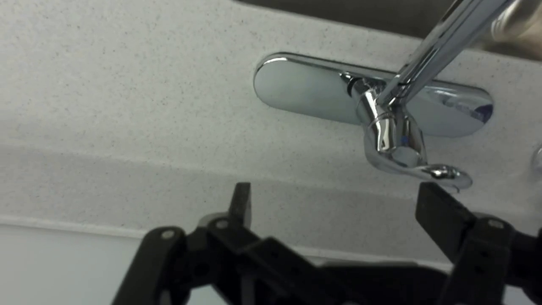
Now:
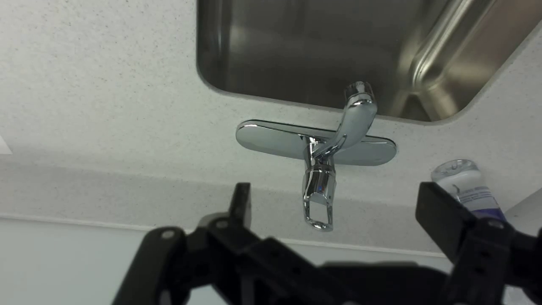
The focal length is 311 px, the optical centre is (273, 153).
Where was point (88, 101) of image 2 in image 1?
[27, 17]
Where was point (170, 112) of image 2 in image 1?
[154, 38]
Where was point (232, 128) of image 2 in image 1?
[248, 70]
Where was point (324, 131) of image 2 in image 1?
[388, 73]
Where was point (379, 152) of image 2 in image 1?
[465, 113]
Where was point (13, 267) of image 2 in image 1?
out of view
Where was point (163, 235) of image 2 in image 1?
on the gripper
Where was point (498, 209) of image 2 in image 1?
out of view
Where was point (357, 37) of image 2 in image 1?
out of view
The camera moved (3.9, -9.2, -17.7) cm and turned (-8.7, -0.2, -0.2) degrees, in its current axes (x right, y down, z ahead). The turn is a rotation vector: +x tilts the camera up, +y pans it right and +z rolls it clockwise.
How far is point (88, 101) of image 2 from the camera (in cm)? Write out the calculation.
Match in image 1: (27, 17)
Lens distortion: small
With the camera's turn undone = (27, 17) rotated by (8.7, 0.2, 0.2) degrees = (9, -44)
Shift in y = -44 - 101 = -145 px
Pixels from centre = -44 - 153 = -197 px
Depth = (focal length * move down - pixels from centre * move ahead) / shift = (311 * (-9.2) - (-197) * (-17.7)) / (-145) = (-2861.2 - 3486.9) / (-145) = -6348.1 / (-145) = 43.8 cm
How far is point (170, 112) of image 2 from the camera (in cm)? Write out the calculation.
Match in image 1: (154, 38)
Lens distortion: small
With the camera's turn undone = (154, 38) rotated by (8.7, 0.2, 0.2) degrees = (147, -20)
Shift in y = -20 - 112 = -132 px
Pixels from centre = -20 - 153 = -173 px
Depth = (focal length * move down - pixels from centre * move ahead) / shift = (311 * (-9.2) - (-173) * (-17.7)) / (-132) = (-2861.2 - 3062.1) / (-132) = -5923.3 / (-132) = 44.9 cm
